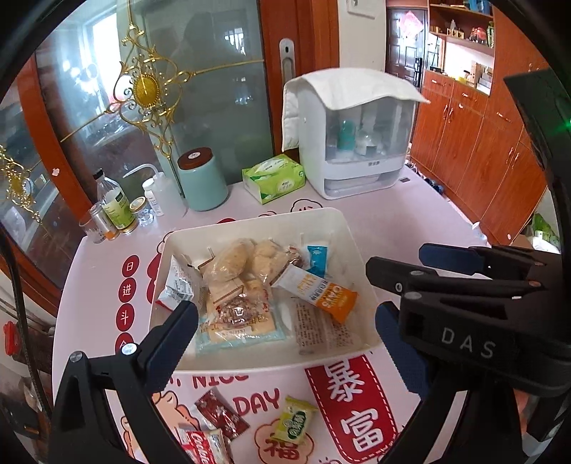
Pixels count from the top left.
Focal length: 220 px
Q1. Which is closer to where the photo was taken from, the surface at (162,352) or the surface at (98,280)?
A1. The surface at (162,352).

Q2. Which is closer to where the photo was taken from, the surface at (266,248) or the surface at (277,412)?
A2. The surface at (277,412).

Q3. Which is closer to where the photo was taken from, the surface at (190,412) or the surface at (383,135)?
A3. The surface at (190,412).

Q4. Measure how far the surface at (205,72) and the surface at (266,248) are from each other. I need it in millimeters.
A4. 440 mm.

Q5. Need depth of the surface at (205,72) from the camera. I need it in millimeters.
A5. 381 mm.

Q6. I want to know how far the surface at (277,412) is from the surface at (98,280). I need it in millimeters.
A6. 513 mm.

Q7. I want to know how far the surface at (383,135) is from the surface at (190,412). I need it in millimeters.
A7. 649 mm.

